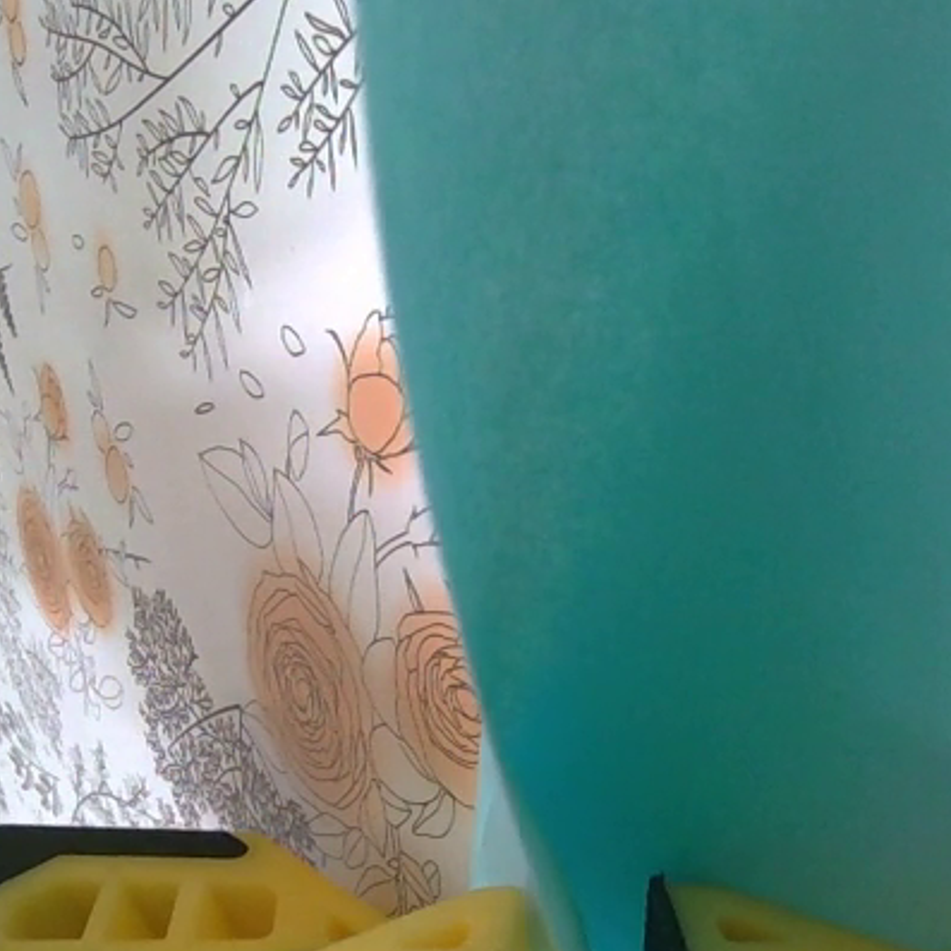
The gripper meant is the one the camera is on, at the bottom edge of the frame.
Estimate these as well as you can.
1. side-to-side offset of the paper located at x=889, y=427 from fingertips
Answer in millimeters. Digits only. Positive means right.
20
